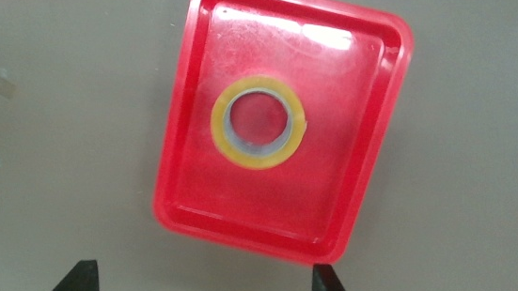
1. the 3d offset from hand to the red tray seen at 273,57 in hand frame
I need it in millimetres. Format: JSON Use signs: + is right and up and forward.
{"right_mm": 65, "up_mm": 128, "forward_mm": 311}
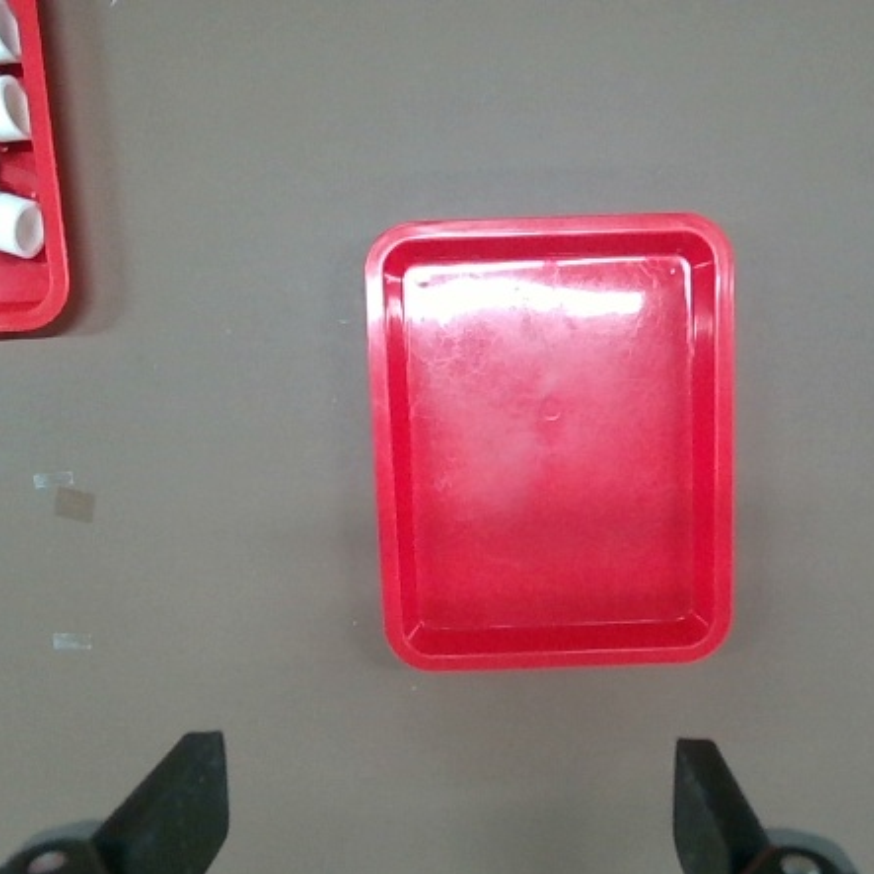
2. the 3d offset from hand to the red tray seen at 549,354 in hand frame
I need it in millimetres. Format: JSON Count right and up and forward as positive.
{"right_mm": 46, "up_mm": 103, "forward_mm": 429}
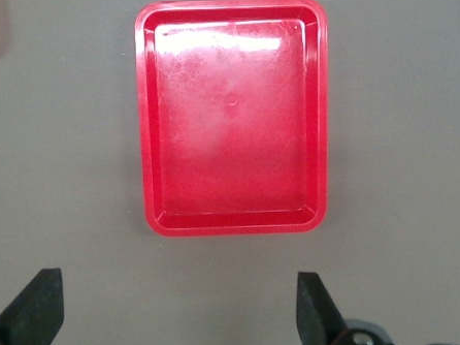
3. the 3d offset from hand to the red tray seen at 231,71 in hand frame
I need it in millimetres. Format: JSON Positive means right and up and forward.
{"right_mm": 46, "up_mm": 102, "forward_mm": 429}
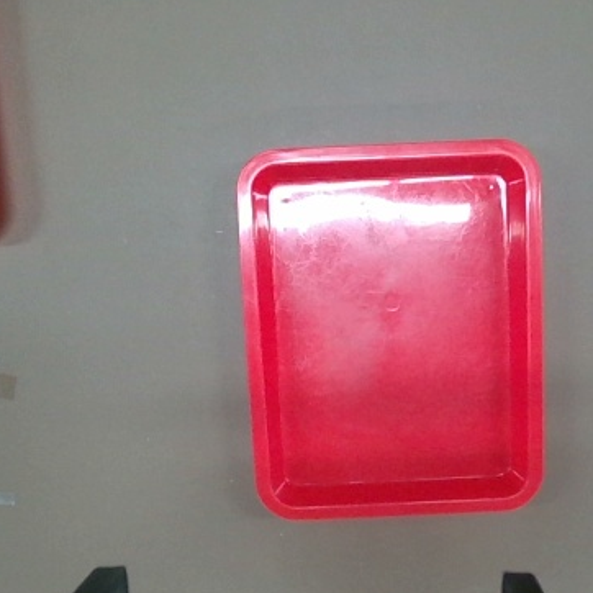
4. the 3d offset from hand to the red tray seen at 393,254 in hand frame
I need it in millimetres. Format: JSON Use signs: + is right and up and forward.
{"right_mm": 43, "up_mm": 102, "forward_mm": 432}
